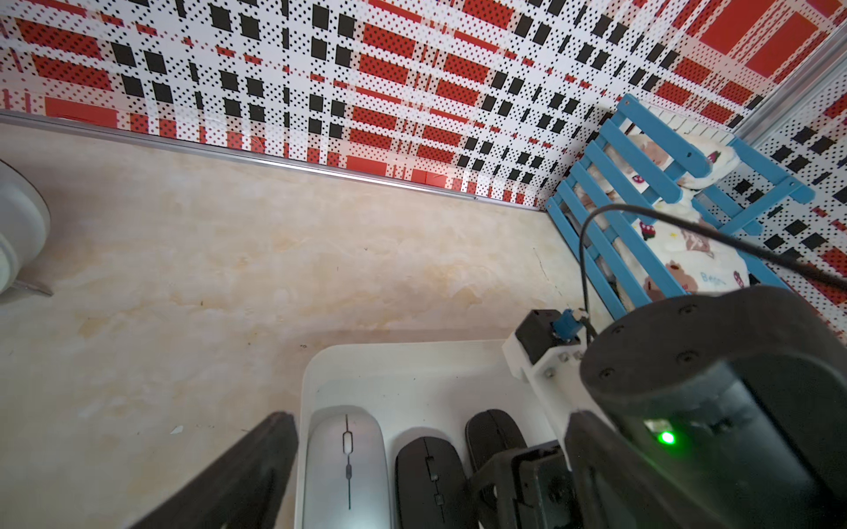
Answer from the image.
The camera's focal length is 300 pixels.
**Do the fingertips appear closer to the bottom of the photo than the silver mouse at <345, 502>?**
no

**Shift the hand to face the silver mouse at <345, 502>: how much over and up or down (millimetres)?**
left 55; down 138

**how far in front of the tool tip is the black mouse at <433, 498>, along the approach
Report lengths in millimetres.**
55

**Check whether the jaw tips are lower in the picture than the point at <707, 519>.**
no

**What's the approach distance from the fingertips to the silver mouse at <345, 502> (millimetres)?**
47

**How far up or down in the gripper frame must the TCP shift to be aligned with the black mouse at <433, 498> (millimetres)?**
down 151

